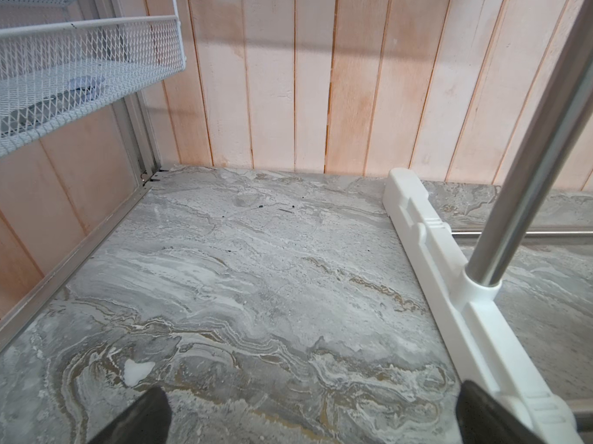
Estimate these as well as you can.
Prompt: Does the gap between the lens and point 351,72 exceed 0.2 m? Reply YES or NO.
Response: YES.

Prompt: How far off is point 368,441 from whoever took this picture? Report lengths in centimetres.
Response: 16.9 cm.

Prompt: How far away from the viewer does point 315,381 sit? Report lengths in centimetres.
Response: 19.6 cm.

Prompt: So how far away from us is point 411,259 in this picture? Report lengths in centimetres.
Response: 28.3 cm.

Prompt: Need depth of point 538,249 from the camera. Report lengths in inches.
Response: 11.9 in.

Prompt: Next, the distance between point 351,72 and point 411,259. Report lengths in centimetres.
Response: 23.8 cm.

